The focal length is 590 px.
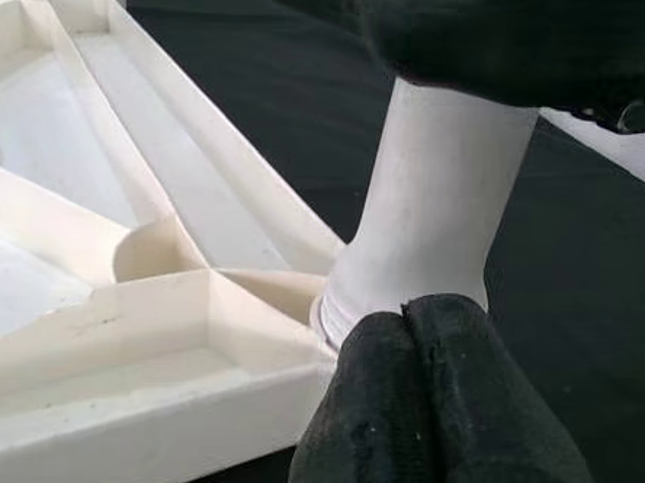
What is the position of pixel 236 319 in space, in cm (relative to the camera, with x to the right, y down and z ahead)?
(-2.8, 2.6, 19.3)

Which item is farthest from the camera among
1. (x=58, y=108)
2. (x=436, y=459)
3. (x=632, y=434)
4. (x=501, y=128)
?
(x=58, y=108)

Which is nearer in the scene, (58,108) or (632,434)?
(632,434)

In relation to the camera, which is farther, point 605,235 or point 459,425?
point 605,235

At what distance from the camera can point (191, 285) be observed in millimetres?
191

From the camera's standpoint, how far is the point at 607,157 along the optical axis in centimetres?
58.0

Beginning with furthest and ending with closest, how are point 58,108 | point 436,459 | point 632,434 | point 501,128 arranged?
point 58,108 > point 632,434 > point 501,128 > point 436,459

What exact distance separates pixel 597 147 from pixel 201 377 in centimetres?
53.5

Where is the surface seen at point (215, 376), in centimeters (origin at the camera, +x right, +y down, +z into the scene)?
(-3.4, 4.4, 18.9)

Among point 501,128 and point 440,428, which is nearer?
point 440,428

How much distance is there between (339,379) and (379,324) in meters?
0.01

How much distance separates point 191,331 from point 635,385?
22.6 centimetres

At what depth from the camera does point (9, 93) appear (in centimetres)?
35.7

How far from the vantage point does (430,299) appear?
0.296 feet

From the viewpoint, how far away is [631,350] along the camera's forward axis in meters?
0.31

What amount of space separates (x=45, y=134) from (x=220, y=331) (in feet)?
0.62

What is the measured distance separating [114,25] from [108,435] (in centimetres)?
42.8

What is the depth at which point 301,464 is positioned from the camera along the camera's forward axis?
0.06 metres

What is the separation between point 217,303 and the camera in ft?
0.64

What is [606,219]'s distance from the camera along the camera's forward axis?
1.522 feet

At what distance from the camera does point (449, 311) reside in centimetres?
8.4

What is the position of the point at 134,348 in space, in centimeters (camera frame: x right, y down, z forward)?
(-5.9, 3.4, 18.7)

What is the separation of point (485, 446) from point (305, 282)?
150 mm
